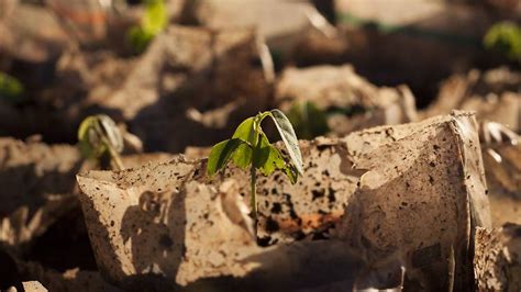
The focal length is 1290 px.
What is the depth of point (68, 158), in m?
0.636
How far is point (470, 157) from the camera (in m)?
0.465
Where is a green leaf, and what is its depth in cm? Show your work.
Pixel: (288, 137)
Opposite edges: (275, 109), (302, 171)
Size in the image = √((302 − 275)² + (171 − 109)²) = 68 px
Physical size ≈ 2.4 cm
Distance from the camera = focal length × physical size / size in the image = 1290 × 2.4 / 68 = 45.5 cm
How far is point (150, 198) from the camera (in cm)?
44.9
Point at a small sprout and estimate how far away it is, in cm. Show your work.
Pixel: (258, 150)
Opposite edges: (208, 161), (297, 143)
Size in the image = √((297 − 208)² + (161 − 143)²) = 91 px
Physical size ≈ 3.3 cm
Distance from the camera = focal length × physical size / size in the image = 1290 × 3.3 / 91 = 46.8 cm
